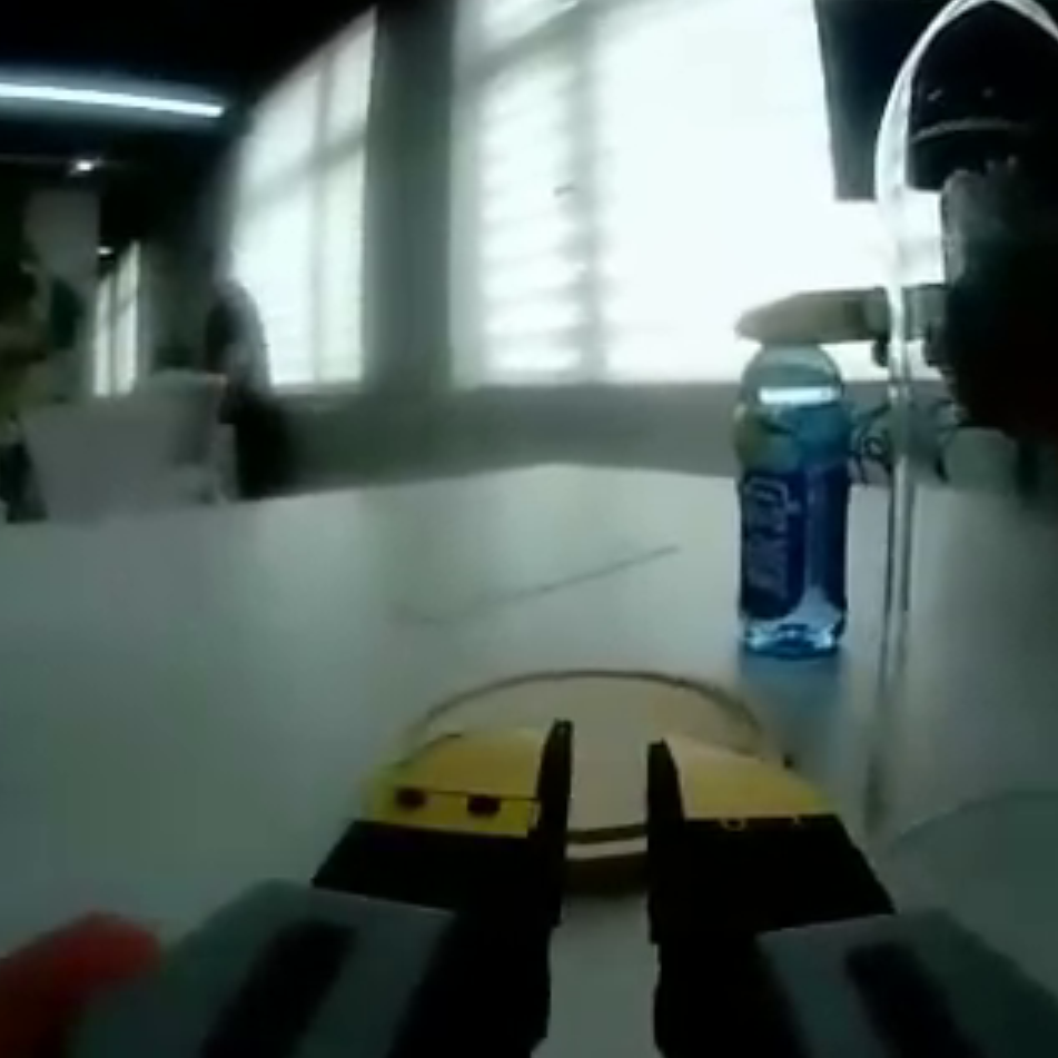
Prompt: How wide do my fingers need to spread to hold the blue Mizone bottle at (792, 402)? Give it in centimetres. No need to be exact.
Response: Roughly 6 centimetres.

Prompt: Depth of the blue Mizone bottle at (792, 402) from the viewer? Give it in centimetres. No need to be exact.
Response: 39 centimetres or so.

